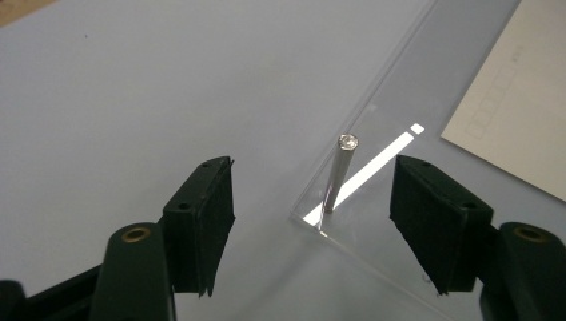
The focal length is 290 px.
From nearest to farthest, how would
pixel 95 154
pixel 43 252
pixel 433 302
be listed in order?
pixel 433 302 → pixel 43 252 → pixel 95 154

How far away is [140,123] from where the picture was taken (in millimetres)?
180

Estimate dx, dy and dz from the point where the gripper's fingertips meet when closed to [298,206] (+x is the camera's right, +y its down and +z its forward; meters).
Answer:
(-0.002, 0.016, 0.037)

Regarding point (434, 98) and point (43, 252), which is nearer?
point (43, 252)

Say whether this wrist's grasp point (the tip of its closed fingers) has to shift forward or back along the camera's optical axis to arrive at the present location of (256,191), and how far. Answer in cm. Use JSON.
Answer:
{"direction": "forward", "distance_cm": 4.3}

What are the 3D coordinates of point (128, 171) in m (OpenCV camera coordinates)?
(-0.089, 0.006, 0.166)

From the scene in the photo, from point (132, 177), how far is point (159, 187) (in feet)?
0.060

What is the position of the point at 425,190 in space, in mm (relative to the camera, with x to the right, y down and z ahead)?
(40, 8, 82)

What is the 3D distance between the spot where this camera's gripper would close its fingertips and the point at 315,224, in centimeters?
4.2

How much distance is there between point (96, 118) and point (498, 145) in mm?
240

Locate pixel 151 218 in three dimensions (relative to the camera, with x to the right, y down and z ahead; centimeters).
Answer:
(-7.0, 3.1, 15.3)

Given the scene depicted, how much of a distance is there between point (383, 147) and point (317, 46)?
0.087 meters

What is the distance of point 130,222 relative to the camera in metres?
0.153

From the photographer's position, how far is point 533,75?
177mm

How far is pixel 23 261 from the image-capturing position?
14.7 cm

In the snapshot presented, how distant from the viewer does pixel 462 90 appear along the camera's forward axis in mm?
176

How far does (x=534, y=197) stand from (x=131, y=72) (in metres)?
0.250

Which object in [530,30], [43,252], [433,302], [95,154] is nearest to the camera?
[433,302]

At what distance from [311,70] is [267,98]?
0.036m

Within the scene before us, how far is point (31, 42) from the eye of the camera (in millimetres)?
218

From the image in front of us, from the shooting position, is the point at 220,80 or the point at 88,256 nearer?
the point at 88,256

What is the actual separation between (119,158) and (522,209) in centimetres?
21.9

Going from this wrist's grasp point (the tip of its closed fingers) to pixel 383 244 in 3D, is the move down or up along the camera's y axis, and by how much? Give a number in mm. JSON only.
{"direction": "down", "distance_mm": 33}

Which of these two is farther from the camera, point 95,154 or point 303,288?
point 95,154

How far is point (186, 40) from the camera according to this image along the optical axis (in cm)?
20.9

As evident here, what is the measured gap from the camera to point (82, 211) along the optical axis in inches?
6.19

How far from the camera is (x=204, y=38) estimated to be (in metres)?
0.209
